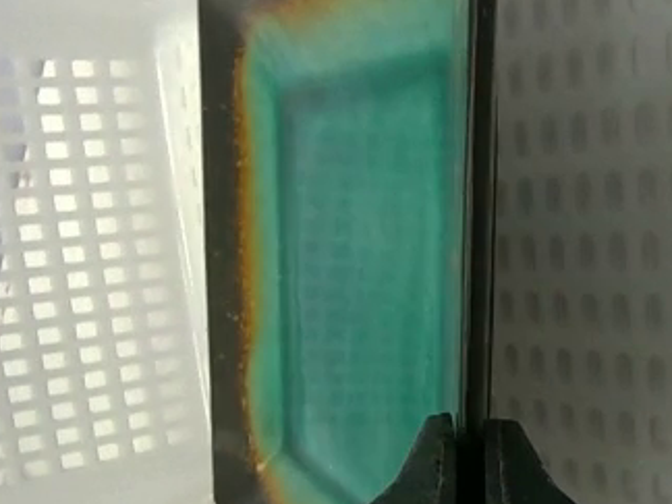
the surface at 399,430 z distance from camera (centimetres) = 18.3
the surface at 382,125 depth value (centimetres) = 18.3
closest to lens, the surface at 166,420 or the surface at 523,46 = surface at 523,46
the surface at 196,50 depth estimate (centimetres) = 33.5
